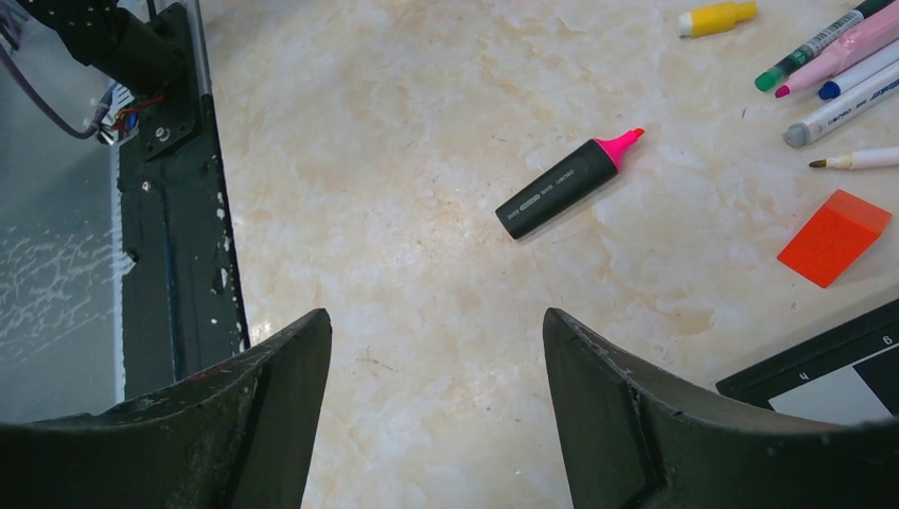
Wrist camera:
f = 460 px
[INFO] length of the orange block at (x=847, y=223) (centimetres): 4.5
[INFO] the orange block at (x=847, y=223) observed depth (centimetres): 20.9
